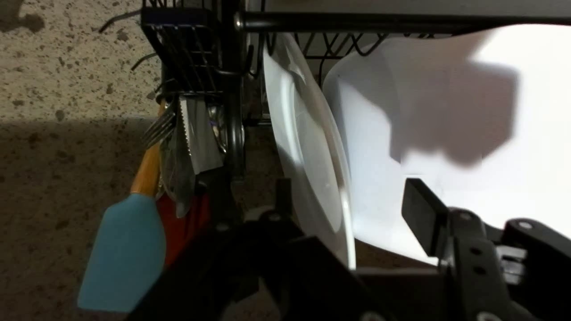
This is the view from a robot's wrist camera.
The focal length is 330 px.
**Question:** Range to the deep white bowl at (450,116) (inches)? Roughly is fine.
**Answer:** Close to 7 in.

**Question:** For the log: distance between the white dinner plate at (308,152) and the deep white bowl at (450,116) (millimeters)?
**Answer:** Estimated: 146 mm.

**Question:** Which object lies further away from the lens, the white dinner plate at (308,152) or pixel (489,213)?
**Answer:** Looks like the white dinner plate at (308,152).

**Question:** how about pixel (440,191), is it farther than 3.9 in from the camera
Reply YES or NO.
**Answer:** YES

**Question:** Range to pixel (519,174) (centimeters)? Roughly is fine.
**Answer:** Roughly 17 cm.

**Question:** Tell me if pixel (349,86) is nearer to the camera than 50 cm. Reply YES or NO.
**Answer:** YES

